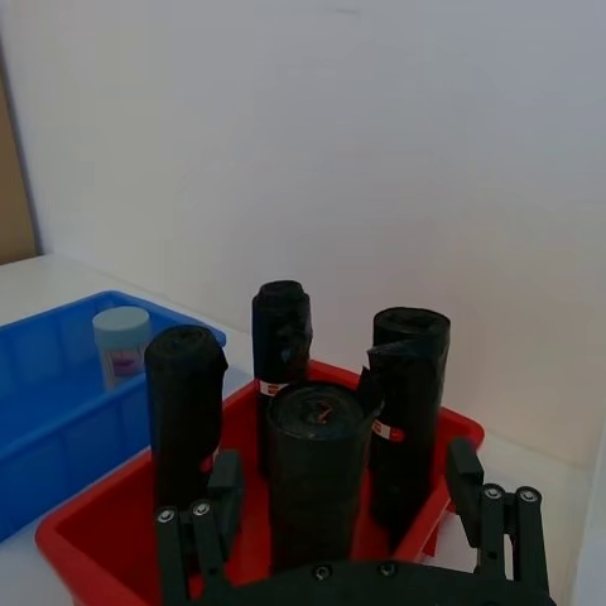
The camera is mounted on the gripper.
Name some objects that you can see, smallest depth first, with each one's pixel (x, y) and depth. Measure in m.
- black plastic bag roll: [318, 433], 0.206 m
- black plastic bag roll: [186, 366], 0.252 m
- red plastic bin: [100, 543], 0.290 m
- black plastic bag roll: [408, 355], 0.292 m
- black plastic bag roll: [280, 325], 0.336 m
- white plastic jar: [123, 335], 0.444 m

